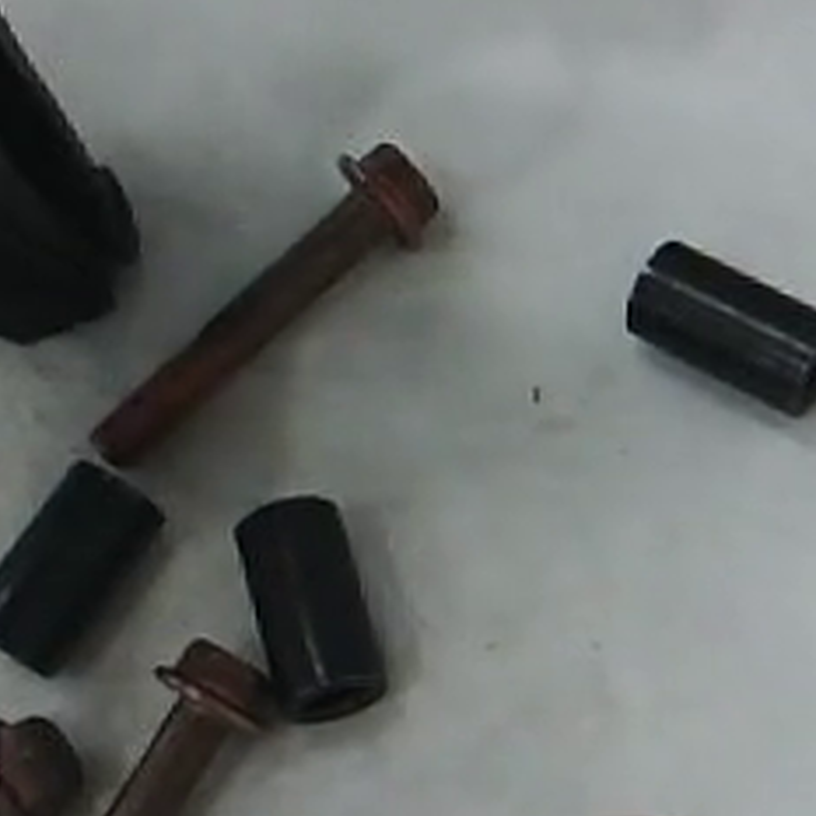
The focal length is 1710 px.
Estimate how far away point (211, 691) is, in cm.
27.7
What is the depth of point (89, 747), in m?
0.289
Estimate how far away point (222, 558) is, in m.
0.296
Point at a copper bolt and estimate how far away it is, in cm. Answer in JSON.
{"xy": [393, 201], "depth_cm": 30.2}
